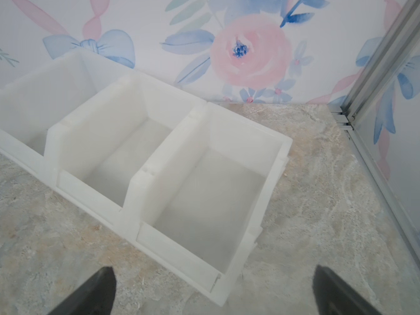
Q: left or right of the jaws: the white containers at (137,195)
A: Left.
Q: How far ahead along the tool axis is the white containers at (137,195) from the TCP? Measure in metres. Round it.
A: About 0.11 metres.
